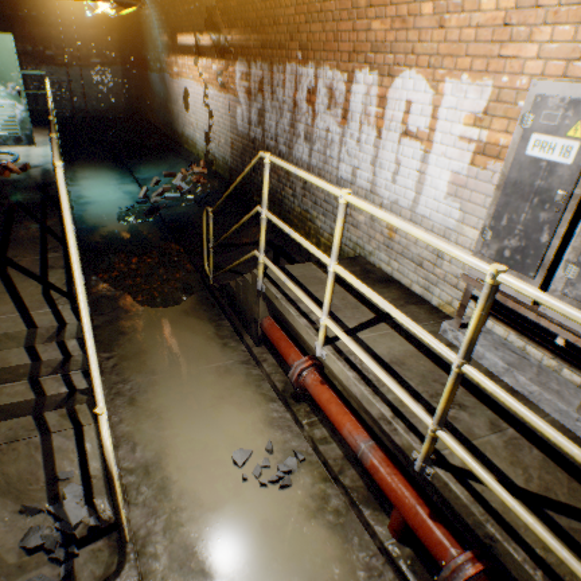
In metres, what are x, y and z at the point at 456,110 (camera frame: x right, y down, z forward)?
(1.33, -1.44, 3.88)

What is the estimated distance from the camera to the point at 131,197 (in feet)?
33.2

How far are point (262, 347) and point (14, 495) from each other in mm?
2845

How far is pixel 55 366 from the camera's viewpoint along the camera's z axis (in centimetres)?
335

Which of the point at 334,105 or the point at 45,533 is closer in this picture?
the point at 45,533

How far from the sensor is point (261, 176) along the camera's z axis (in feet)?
25.1

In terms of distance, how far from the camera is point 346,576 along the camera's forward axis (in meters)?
2.84

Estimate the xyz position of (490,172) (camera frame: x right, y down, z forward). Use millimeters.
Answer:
(1536, -891, 3679)

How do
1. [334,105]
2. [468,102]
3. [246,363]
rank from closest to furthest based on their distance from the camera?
[468,102], [246,363], [334,105]

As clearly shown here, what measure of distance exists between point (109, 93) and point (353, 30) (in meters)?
14.0

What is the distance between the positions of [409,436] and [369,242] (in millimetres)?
2837

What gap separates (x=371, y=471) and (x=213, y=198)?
23.4 feet

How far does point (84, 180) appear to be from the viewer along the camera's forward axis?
1107cm

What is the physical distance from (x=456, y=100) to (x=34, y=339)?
403 cm

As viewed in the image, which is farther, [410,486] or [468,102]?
[468,102]

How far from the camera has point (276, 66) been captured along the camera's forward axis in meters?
6.55

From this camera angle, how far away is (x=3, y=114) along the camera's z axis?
918 centimetres

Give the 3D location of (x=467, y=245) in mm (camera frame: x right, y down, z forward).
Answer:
(1496, -358, 3958)

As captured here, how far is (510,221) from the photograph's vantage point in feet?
10.5

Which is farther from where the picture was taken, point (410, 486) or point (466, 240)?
point (466, 240)

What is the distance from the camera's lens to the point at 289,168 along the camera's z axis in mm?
3631

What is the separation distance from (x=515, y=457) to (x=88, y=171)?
12.4m

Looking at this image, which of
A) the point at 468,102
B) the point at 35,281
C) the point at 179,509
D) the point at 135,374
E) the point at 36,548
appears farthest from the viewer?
the point at 135,374
